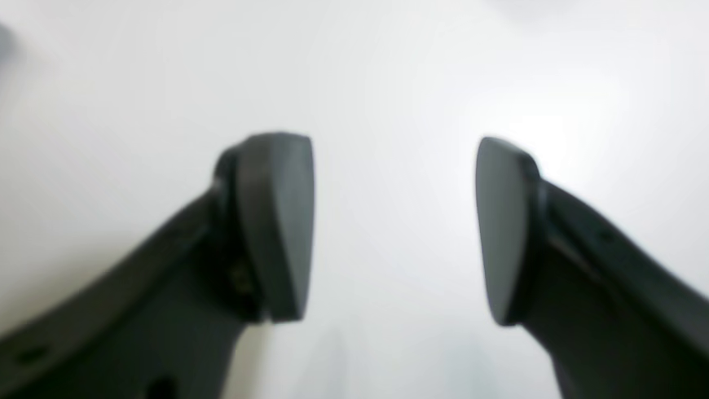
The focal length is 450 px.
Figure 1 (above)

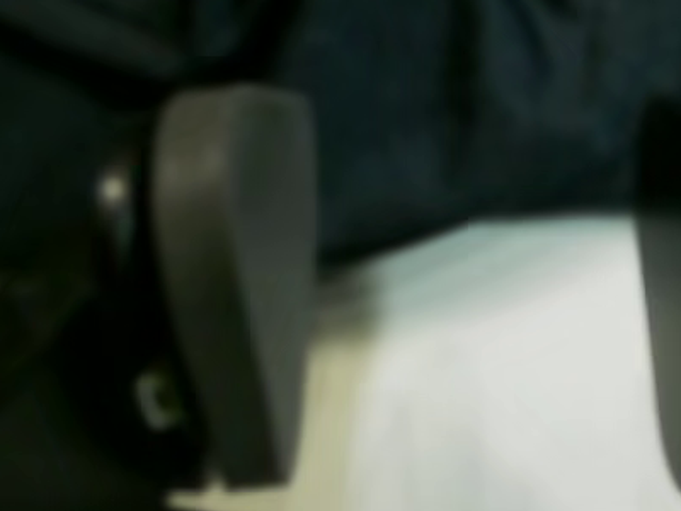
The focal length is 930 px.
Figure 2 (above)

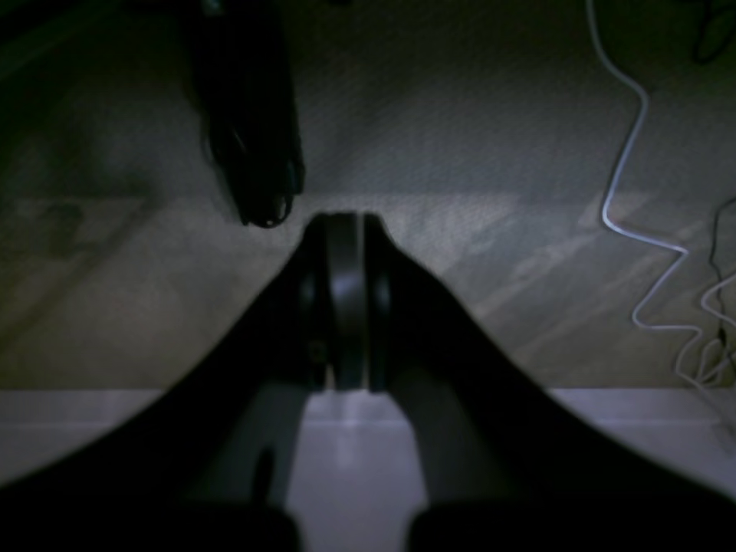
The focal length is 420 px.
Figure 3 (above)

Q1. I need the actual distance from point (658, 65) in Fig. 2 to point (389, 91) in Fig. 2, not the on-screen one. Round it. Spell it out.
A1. Four centimetres

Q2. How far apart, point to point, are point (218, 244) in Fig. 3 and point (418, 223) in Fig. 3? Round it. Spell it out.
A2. Thirty-three centimetres

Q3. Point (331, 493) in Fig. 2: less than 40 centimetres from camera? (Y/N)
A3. Y

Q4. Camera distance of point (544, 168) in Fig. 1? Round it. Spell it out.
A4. Twenty centimetres

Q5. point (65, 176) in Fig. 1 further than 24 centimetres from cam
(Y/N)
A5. N

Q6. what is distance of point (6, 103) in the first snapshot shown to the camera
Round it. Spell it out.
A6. Seventeen centimetres

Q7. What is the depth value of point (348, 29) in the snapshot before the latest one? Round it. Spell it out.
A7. Fifteen centimetres

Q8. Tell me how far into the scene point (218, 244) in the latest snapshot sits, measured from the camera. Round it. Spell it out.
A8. Seventy centimetres

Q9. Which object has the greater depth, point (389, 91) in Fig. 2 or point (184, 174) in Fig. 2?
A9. Point (389, 91) in Fig. 2

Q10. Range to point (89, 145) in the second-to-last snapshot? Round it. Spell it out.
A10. Sixteen centimetres

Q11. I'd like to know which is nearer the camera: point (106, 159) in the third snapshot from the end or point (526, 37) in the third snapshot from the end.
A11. Point (106, 159) in the third snapshot from the end

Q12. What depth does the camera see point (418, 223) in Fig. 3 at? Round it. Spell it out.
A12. Sixty-nine centimetres

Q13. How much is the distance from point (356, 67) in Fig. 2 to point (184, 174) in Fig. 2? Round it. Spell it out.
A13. Seven centimetres

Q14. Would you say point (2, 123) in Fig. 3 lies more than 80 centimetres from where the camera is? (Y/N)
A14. N

